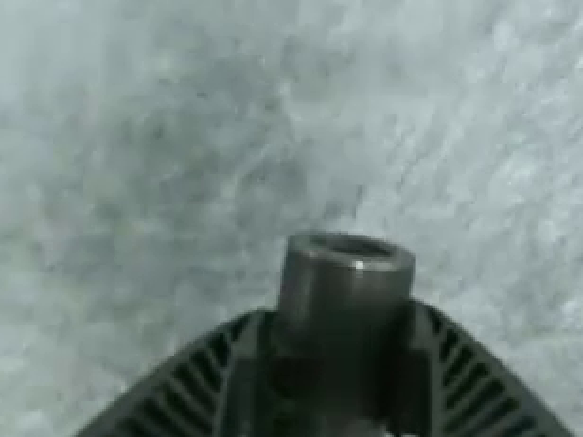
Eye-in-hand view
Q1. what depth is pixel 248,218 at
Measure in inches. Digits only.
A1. 9.9

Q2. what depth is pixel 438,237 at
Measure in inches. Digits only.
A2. 9.0

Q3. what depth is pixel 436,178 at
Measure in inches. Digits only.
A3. 9.1

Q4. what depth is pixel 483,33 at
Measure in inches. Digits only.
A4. 9.2

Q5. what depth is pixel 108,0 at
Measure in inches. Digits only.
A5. 11.1

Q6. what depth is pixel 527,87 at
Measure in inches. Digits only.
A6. 8.9

